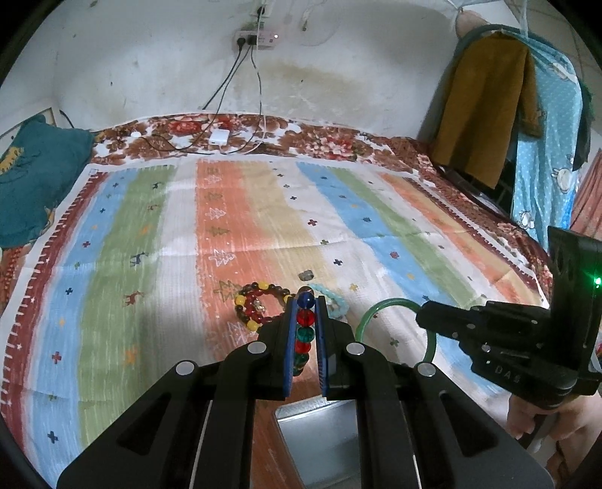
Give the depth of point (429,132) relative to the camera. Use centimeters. 124.3 centimeters
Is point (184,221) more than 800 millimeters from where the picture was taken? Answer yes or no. no
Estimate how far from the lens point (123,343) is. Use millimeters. 196 millimeters
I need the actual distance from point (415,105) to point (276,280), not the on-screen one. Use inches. 53.9 inches
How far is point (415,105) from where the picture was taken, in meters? 1.081 meters
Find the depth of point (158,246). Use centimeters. 33.1 centimeters
